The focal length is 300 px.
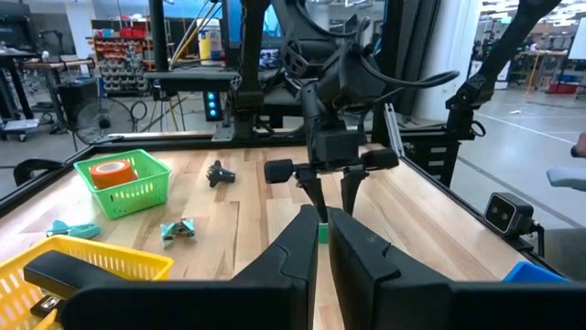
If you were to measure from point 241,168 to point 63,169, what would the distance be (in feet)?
1.117

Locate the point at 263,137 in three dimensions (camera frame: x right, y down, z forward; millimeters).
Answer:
(-81, -75, 741)

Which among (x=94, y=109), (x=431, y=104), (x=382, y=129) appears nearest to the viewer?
(x=382, y=129)

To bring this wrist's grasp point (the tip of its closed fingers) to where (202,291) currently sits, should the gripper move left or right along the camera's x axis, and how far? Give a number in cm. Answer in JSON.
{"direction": "left", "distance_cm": 2.1}

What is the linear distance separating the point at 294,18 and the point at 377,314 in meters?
0.415

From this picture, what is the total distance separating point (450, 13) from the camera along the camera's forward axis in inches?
128.69

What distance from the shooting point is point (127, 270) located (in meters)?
0.289

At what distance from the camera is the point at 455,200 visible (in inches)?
20.04

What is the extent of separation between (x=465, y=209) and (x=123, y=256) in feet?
1.603

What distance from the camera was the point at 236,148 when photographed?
28.37 inches

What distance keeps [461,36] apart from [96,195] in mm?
3868

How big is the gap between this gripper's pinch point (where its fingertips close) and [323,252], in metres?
0.282

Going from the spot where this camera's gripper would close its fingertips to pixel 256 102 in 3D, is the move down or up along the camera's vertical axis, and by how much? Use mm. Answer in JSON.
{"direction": "up", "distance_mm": 175}

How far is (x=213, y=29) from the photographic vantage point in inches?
46.99

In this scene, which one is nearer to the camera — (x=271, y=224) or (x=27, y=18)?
(x=271, y=224)

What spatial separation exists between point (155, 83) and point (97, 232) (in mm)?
719

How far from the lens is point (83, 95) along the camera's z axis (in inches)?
102.64

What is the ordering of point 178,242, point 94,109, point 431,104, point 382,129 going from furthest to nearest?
point 431,104 > point 94,109 > point 382,129 > point 178,242

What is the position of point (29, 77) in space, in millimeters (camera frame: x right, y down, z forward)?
(-2814, -960, 3106)

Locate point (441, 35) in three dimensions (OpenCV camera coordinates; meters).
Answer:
(1.693, -1.538, 3.405)

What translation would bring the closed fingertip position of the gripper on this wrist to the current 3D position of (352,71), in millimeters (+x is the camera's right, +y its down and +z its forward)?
(55, -128, 226)

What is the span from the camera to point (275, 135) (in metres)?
0.752

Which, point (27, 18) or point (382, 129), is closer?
point (382, 129)

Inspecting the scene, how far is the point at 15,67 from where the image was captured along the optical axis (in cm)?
263.3

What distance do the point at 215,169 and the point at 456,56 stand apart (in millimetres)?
3648

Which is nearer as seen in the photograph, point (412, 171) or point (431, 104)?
point (412, 171)

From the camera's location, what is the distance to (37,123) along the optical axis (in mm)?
2766
